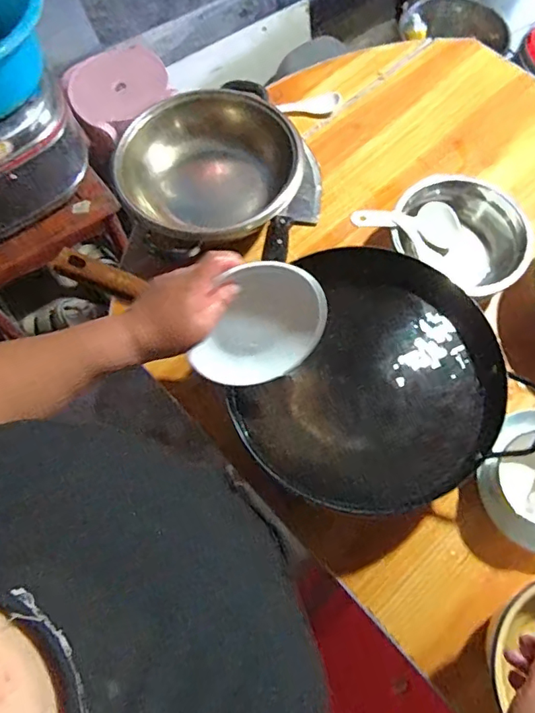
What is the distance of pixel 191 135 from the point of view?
2.670 feet

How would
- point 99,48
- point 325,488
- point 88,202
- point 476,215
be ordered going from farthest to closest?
point 99,48 > point 88,202 > point 476,215 > point 325,488

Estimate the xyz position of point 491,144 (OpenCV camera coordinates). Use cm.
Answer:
(38.5, -36.4, 88.2)

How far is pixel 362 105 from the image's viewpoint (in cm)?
90.2

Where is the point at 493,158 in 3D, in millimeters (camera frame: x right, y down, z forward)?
(382, -335, 869)

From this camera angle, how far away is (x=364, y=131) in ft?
2.911

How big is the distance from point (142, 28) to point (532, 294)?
1.258 metres

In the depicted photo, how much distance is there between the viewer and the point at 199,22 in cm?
144.8

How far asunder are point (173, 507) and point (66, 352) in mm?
238

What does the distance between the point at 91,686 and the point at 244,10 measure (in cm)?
167.8

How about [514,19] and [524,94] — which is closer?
[524,94]

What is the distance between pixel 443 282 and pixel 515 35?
58.89 inches

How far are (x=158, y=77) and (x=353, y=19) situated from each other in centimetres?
93.2

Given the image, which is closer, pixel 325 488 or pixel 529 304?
pixel 325 488

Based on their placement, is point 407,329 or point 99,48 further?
point 99,48

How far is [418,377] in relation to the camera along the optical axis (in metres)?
0.662

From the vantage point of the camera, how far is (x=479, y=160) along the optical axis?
86.7cm

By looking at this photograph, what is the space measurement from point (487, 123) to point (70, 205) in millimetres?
875

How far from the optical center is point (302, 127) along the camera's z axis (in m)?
0.884

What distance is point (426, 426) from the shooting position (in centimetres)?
64.3

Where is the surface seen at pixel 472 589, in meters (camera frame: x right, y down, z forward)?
(0.260, 0.295, 0.651)

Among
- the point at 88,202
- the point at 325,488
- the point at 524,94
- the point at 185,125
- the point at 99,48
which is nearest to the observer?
the point at 325,488

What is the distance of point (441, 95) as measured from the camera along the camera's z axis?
0.914 m
